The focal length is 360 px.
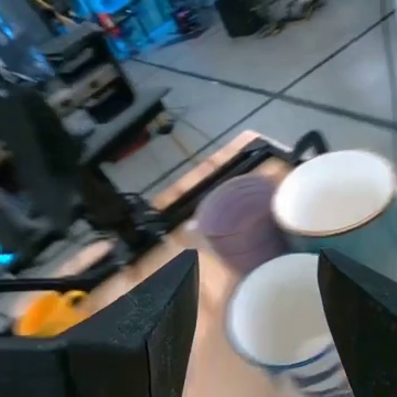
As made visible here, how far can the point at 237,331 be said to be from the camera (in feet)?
0.768

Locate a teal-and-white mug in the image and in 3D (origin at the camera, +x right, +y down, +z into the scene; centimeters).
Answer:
(353,210), at (10.9, 0.8, 24.3)

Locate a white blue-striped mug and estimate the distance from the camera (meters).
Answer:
[281,314], 0.232 meters

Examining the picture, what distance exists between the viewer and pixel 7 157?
7.83 inches

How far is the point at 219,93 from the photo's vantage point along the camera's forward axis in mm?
3818

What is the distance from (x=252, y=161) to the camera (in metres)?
0.838

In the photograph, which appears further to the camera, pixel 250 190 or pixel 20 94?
pixel 250 190

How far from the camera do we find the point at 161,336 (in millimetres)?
66

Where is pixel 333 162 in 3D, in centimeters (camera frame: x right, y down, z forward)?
(11.2, -3.0, 28.8)

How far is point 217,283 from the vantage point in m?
0.630

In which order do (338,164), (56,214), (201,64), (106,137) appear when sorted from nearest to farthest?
1. (56,214)
2. (338,164)
3. (106,137)
4. (201,64)

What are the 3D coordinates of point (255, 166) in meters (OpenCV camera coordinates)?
(0.135, -0.076, 0.837)

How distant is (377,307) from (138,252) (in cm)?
75.8

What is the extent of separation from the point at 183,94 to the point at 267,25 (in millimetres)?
1524

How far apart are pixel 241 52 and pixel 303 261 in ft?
15.160

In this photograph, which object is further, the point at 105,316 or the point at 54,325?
the point at 54,325

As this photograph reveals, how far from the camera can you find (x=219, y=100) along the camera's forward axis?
3.655m

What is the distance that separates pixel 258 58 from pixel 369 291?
4.265 meters

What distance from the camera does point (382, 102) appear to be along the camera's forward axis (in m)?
2.204
